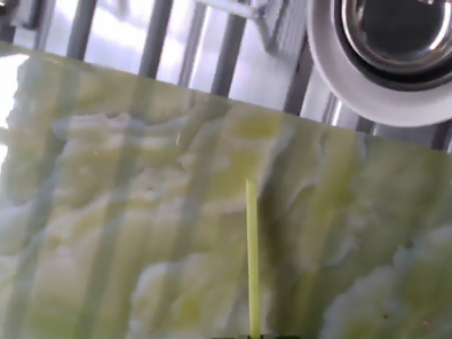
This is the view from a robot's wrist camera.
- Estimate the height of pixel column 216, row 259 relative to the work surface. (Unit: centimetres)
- It's 0.0 centimetres up.
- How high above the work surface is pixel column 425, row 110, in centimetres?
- It's 1.7 centimetres up.
